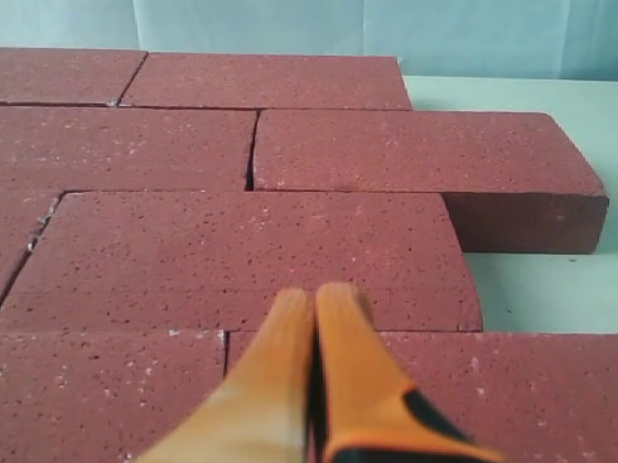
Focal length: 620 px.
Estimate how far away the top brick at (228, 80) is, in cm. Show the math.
Physical size ≈ 23.3 cm
Endpoints: (135, 80), (403, 82)
Size in the image = sqrt((403 - 135)^2 + (82 - 80)^2) = 268 px
Distance from the camera = focal length * physical size / size in the image = 620 * 23.3 / 268 = 53.9 cm
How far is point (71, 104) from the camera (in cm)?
49.3
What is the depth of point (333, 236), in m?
0.360
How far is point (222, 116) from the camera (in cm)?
48.7
